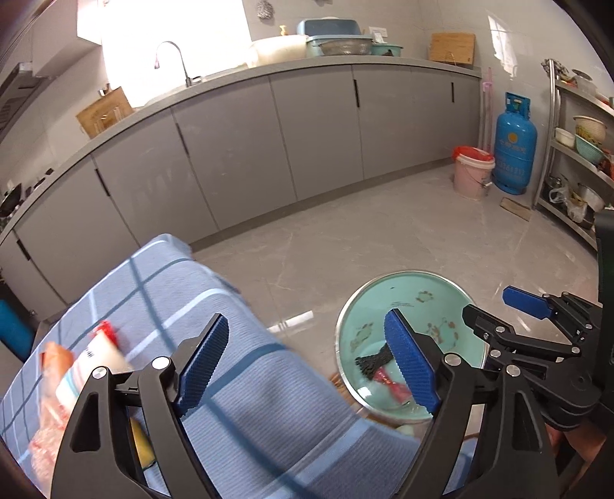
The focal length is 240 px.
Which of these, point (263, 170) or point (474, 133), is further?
point (474, 133)

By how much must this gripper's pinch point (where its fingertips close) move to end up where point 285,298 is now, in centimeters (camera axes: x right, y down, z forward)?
(-7.1, 13.6, 73.6)

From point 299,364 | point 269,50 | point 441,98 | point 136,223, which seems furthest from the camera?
point 441,98

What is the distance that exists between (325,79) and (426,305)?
40.00 inches

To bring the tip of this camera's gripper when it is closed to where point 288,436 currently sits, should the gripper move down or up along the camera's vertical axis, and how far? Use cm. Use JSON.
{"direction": "down", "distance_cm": 9.6}

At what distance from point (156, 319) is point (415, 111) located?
59.36 inches

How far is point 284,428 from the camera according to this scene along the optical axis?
0.135m

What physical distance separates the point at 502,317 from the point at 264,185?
1.159 meters

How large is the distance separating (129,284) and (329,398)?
0.326 meters

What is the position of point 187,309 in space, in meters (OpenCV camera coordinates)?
(-0.133, 0.065, 0.240)

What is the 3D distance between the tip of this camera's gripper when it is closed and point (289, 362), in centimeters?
8.4

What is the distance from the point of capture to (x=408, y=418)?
0.203m

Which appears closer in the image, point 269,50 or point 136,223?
point 269,50

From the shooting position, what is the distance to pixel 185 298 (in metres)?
0.253

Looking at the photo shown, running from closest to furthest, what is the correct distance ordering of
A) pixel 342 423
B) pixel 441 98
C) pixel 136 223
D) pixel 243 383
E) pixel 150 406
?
pixel 150 406
pixel 342 423
pixel 243 383
pixel 136 223
pixel 441 98

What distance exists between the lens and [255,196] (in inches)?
43.46

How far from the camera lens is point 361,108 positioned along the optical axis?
1007 mm

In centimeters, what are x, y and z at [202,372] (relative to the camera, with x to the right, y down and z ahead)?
(-4.0, 4.7, 7.7)

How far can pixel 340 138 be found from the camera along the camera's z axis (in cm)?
107.5

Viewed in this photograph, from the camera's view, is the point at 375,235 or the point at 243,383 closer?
the point at 243,383

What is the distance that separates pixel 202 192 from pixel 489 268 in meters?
1.300

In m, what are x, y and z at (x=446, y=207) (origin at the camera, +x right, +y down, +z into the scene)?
(0.761, -0.237, 1.095)

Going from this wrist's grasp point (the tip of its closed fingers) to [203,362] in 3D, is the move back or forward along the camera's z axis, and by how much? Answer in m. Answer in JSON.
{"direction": "back", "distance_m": 0.050}

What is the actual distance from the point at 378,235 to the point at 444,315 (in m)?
0.723

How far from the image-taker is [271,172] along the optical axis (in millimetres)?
1061

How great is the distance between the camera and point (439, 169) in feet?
4.645

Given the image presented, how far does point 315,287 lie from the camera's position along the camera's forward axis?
0.880 m
